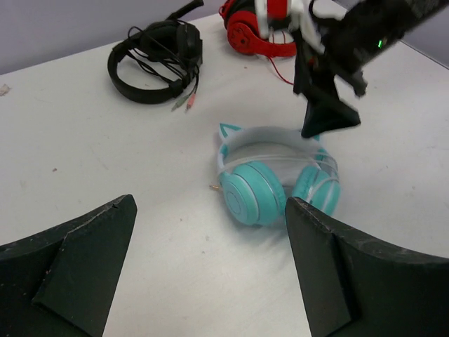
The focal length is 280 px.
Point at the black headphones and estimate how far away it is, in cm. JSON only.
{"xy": [170, 42], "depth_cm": 52.8}
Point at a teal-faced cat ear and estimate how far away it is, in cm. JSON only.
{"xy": [226, 130], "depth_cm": 44.4}
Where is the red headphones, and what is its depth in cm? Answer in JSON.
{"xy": [237, 13], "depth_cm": 54.2}
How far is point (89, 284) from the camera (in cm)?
10.0
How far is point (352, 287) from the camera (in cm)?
7.4
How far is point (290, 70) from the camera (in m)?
0.573
